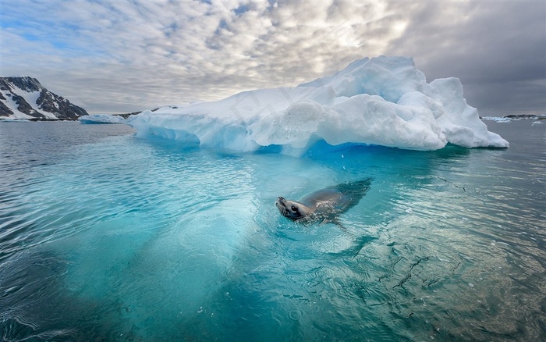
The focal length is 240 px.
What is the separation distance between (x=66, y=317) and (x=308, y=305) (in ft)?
8.83

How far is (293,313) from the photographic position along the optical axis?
263 centimetres

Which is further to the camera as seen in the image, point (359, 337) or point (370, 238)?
point (370, 238)

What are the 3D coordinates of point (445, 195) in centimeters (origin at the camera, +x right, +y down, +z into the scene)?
(449, 64, 619)

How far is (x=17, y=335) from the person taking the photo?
240 cm

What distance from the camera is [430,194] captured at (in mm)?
6336

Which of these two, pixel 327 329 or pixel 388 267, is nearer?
pixel 327 329

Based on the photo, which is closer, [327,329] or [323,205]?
[327,329]

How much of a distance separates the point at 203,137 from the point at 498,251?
14370 mm

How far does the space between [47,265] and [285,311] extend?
3.61 m

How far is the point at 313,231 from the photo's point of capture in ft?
14.8

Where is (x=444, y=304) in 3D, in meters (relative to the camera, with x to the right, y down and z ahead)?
(1.91, 1.48, 2.65)

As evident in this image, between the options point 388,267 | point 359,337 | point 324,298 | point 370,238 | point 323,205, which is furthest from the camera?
point 323,205

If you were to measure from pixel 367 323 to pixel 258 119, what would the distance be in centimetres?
1148

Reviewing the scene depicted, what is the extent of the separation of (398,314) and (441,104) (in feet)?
50.6

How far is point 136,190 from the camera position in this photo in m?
7.15

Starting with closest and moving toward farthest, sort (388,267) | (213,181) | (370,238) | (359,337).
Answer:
(359,337) < (388,267) < (370,238) < (213,181)

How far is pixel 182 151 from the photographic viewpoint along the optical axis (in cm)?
1569

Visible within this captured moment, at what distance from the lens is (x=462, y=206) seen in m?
5.43

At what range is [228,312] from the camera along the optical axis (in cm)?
267

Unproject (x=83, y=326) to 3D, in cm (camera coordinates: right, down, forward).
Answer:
(-200, 165, 252)

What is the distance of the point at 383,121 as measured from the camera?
955 cm

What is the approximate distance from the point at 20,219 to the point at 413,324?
740 centimetres
